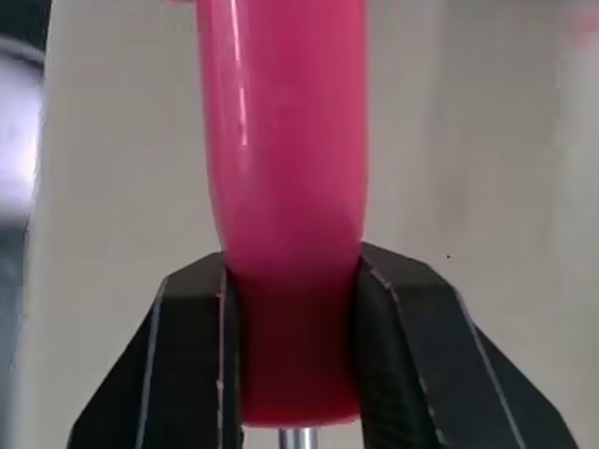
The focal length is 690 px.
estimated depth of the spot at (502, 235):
15.2 centimeters
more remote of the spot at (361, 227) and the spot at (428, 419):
the spot at (361, 227)
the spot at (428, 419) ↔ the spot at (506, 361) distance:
1.2 centimeters
